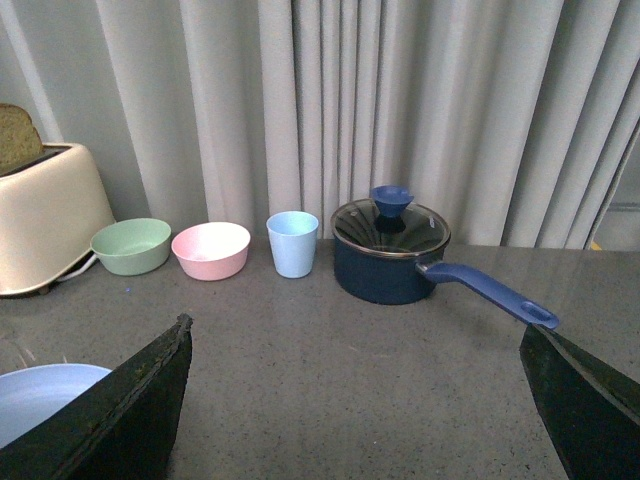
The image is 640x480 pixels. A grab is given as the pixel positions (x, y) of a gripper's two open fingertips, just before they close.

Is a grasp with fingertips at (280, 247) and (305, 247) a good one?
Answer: No

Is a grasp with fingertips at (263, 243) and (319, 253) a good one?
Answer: Yes

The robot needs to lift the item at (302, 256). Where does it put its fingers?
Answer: [[263, 250], [323, 249]]

